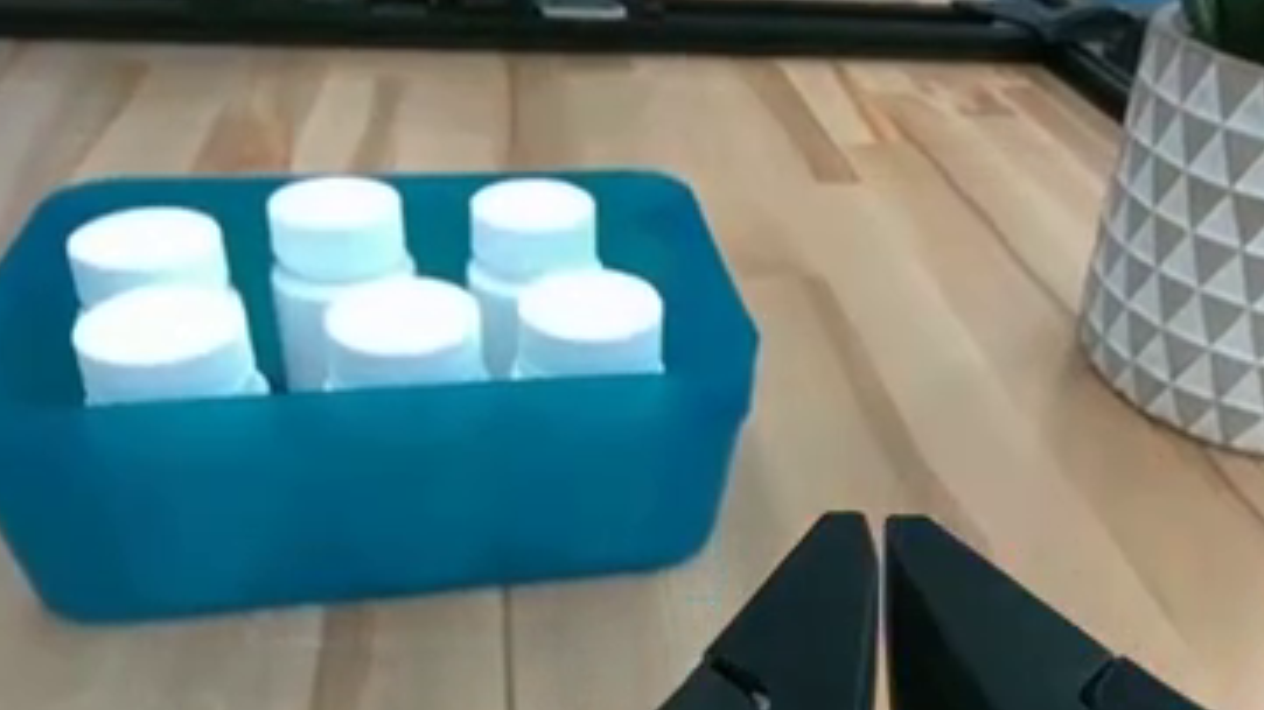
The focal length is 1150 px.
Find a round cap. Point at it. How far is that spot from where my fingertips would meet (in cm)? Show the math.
Where the fingertips would meet: pixel (903, 579), depth ≈ 10.9 cm
Round cap: pixel (334, 215), depth ≈ 31.8 cm
Forward = object depth - fingertip depth = 31.8 - 10.9 = 20.9 cm
Right of the fingertips ≈ -13.8 cm
Down from the fingertips ≈ -6.6 cm
Distance = √(forward² + right² + down²) = √(20.9² + (-13.8)² + (-6.6)²) = 25.9 cm
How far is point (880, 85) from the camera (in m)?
0.698
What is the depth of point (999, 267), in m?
0.494
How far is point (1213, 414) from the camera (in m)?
0.384
